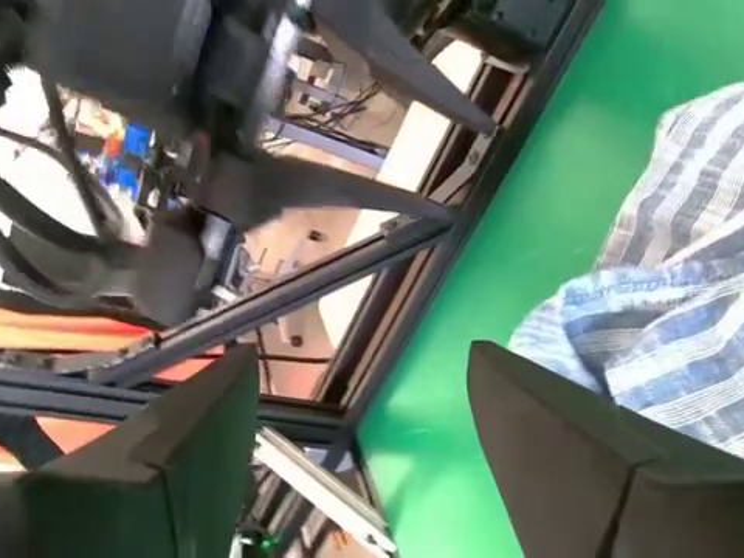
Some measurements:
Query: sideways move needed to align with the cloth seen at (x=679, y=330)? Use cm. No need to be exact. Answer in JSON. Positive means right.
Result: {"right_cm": 11}
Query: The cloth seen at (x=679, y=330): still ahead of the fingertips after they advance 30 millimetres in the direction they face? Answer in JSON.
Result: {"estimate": true}
